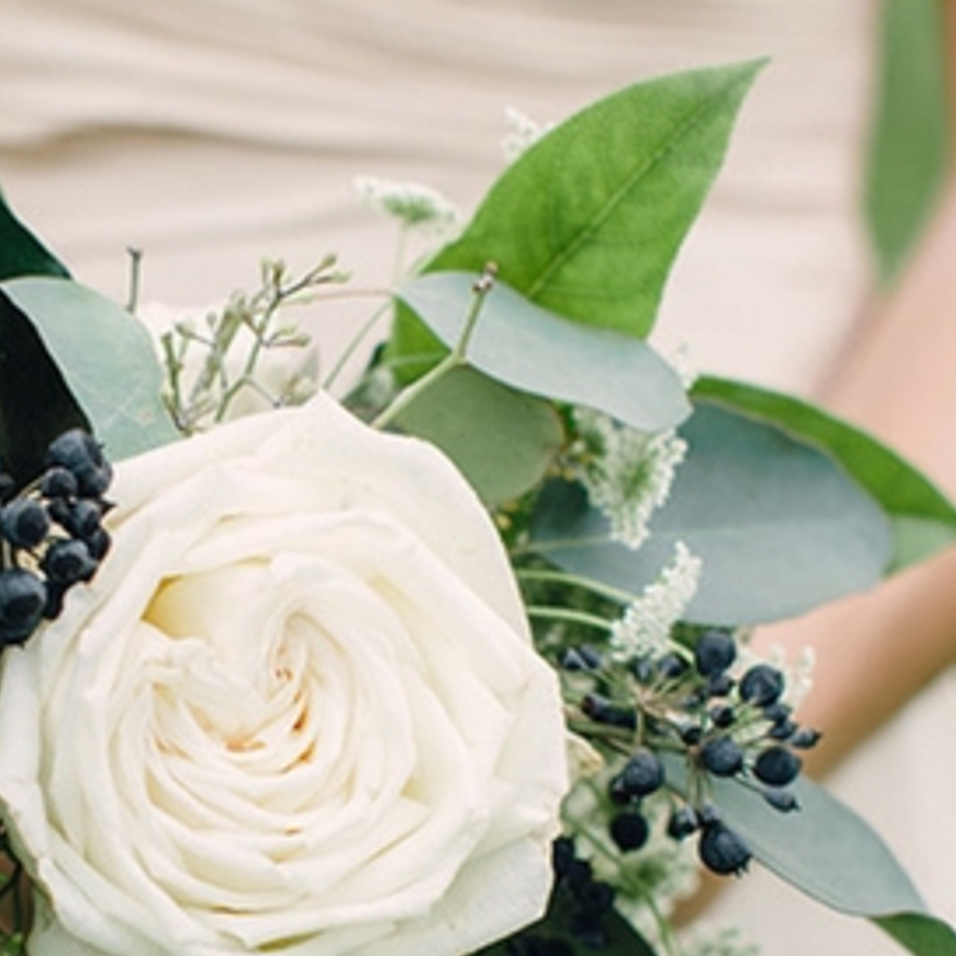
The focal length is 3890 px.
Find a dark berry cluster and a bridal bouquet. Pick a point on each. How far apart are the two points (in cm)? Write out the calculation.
Dark berry cluster: at (688, 740), depth ≈ 65.6 cm
Bridal bouquet: at (208, 730), depth ≈ 62.6 cm
Offset in the image plane ≈ 8.1 cm
Depth offset = 65.6 − 62.6 = 3.0 cm
Distance = √(offset in the image plane² + depth offset²) = √(8.1² + 3.0²) = 8.6 cm
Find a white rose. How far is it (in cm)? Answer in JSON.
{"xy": [285, 751], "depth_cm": 62.3}
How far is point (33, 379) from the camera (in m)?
0.627
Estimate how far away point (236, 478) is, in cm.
61.8
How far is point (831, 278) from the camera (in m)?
0.922
